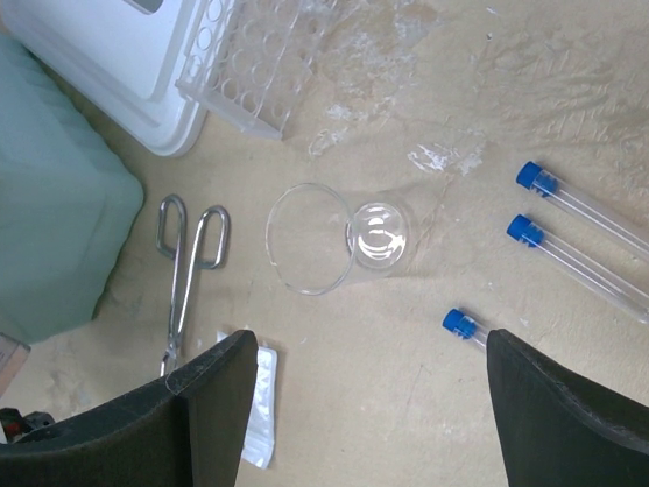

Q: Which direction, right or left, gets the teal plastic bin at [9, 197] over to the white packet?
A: right
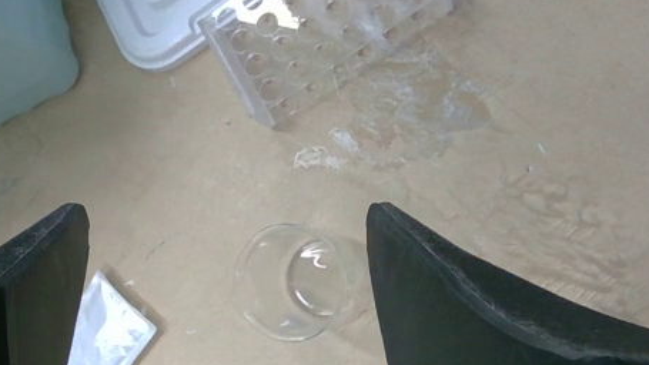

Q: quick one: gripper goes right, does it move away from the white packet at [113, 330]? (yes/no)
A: yes
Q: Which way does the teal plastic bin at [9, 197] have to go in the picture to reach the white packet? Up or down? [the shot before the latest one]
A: down
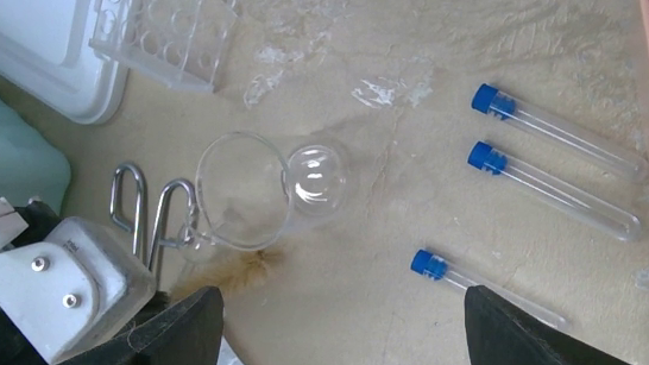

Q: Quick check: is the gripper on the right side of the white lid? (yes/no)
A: yes
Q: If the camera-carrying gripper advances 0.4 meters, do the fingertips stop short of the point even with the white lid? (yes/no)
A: no
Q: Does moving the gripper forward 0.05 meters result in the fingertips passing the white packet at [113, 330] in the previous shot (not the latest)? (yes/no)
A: no
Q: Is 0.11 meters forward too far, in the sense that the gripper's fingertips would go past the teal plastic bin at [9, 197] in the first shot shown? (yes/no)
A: no
